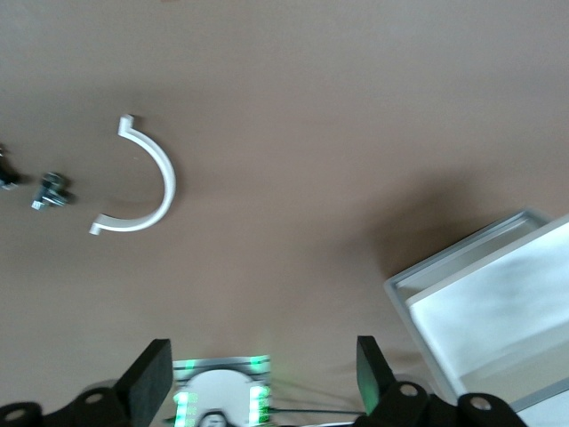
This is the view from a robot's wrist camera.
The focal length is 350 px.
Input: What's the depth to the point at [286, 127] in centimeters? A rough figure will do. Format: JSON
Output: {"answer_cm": 50}
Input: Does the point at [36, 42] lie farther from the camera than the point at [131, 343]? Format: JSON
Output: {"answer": false}
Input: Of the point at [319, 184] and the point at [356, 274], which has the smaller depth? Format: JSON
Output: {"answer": "point at [319, 184]"}
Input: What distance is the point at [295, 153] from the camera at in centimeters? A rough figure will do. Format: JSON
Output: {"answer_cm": 52}
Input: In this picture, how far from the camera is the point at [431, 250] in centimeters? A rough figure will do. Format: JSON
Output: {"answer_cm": 62}
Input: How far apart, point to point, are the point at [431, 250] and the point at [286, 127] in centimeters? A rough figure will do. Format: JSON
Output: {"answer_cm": 35}
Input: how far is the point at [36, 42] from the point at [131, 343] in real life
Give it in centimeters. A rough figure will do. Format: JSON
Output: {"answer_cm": 52}
